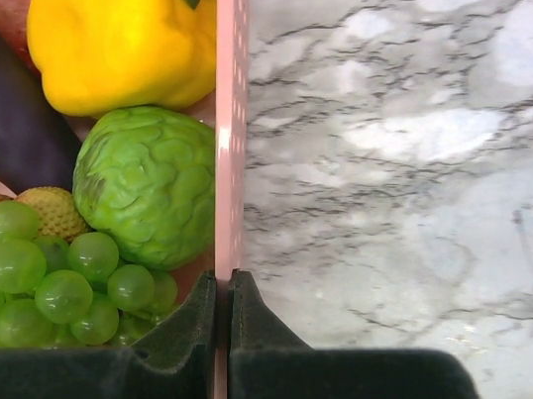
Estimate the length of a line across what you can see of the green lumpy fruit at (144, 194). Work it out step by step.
Physical size ≈ 6.7 cm
Edge pixels: (144, 106), (144, 264)
Size in pixels = 264 − 106 = 158 px
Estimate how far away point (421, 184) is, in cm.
19.9
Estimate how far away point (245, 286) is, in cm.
12.4
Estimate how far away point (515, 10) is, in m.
0.182
